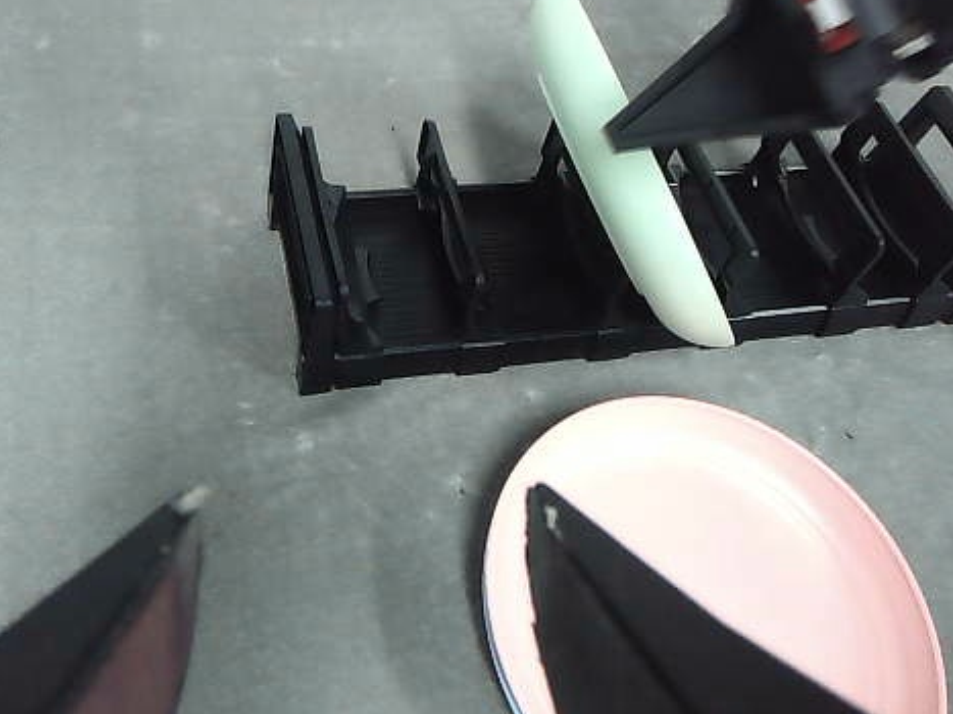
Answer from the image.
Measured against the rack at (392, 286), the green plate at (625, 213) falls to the right in the image.
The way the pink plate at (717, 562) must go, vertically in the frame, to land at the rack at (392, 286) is up.
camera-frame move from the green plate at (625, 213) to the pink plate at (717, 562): 2.3 inches to the right, 6.2 inches down and 2.3 inches forward
